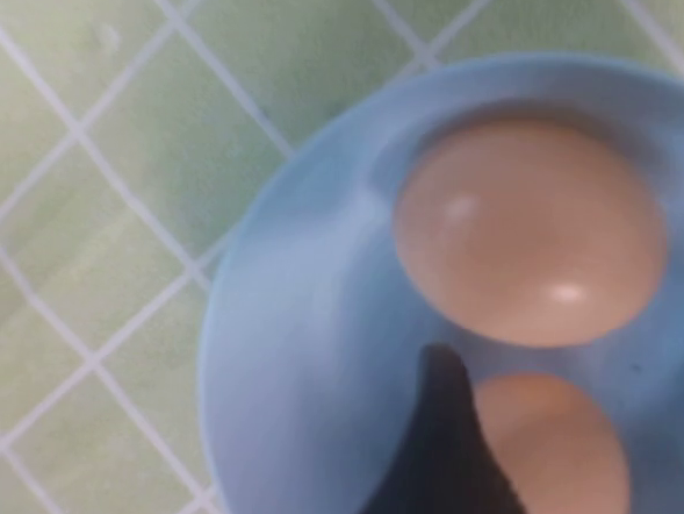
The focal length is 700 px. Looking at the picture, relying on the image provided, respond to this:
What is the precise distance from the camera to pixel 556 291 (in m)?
0.125

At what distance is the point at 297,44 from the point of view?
17.1cm

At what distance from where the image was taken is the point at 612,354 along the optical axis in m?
0.158

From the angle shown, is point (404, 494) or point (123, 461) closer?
point (404, 494)

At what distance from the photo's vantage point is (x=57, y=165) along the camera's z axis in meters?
0.190

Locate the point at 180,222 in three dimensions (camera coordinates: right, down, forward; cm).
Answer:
(-4.2, -0.9, 18.3)

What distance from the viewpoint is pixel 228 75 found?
0.175 metres

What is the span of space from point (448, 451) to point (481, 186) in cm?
6.2

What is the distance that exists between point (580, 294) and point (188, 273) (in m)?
0.102

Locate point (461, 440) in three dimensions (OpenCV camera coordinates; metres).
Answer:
(0.014, 0.022, 0.082)

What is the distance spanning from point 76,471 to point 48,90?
10.7cm

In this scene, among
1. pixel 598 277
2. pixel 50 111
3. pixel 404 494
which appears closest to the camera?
pixel 404 494

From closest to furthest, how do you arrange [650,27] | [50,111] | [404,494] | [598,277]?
1. [404,494]
2. [598,277]
3. [650,27]
4. [50,111]

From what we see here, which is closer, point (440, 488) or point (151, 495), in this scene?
point (440, 488)

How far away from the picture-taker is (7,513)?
0.210 metres

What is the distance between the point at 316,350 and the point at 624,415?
7.1 cm

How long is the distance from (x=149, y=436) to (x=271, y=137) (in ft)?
0.293

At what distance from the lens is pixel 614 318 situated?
0.128m

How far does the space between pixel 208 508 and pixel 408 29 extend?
0.137 metres

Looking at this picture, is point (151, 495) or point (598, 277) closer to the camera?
point (598, 277)

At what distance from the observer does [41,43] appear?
187 millimetres

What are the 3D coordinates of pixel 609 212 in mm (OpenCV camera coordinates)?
(47, -8, 125)

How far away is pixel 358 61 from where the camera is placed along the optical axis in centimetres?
16.8
